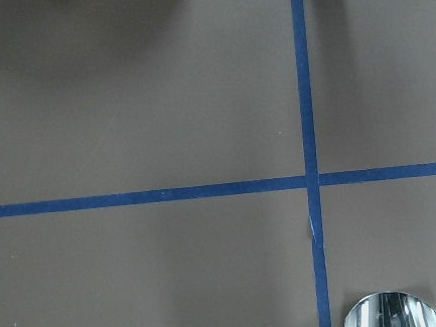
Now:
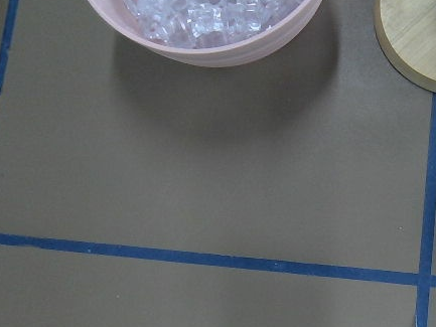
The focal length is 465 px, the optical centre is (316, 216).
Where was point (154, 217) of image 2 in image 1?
[32, 170]
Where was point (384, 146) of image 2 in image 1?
[249, 52]
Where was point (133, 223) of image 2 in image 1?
[12, 180]
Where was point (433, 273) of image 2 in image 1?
[320, 172]
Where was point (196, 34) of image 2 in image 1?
out of view
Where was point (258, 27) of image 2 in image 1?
out of view
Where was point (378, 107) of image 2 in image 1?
[236, 12]
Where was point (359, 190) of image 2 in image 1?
[233, 102]
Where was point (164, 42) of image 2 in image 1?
out of view
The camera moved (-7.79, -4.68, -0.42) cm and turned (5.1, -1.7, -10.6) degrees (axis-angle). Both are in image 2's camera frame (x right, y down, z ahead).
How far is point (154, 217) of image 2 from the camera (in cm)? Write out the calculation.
In image 1: (32, 170)
Lens distortion: small
Without the rotation = (32, 170) rotated by (-5.1, 1.7, 10.6) degrees = (62, 163)
Parallax in x = 62 − 154 = -92 px
Pixels from centre = 62 − 316 = -254 px
Depth = (focal length × move right − pixels from centre × move ahead) ÷ parallax = (465 × (-7.79) − (-254) × (-0.42)) ÷ (-92) = (-3622.35 − 106.68) ÷ (-92) = -3729.03 ÷ (-92) = 40.5 cm
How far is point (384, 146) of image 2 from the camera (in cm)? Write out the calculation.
In image 1: (249, 52)
Lens distortion: small
Without the rotation = (249, 52) rotated by (-5.1, 1.7, 10.6) degrees = (291, 90)
Parallax in x = 291 − 384 = -93 px
Pixels from centre = 291 − 316 = -25 px
Depth = (focal length × move right − pixels from centre × move ahead) ÷ parallax = (465 × (-7.79) − (-25) × (-0.42)) ÷ (-93) = (-3622.35 − 10.5) ÷ (-93) = -3632.85 ÷ (-93) = 39.1 cm
